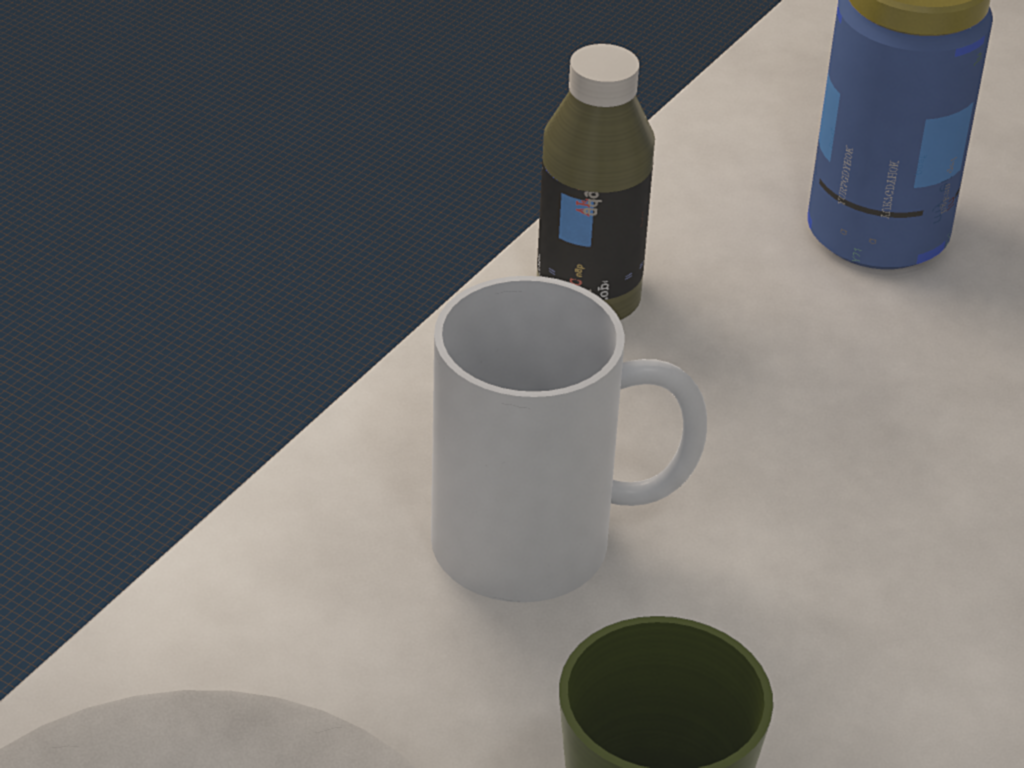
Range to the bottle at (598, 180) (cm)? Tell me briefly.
The depth is 103.4 cm.
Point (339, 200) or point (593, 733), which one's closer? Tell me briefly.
That's point (593, 733).
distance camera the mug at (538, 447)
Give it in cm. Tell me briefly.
Roughly 89.6 cm from the viewpoint.
